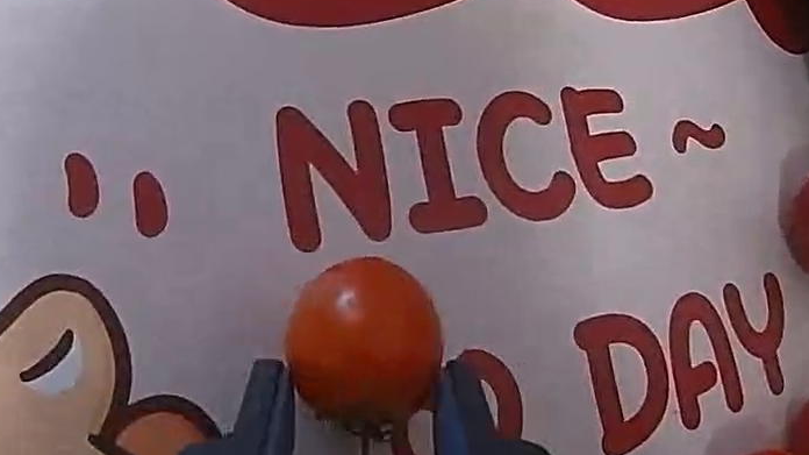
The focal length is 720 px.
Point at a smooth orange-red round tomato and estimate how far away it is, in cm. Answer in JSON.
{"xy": [365, 347], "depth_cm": 11.0}
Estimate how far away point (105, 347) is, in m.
0.13
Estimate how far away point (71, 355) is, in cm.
12.5
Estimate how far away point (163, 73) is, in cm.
14.8
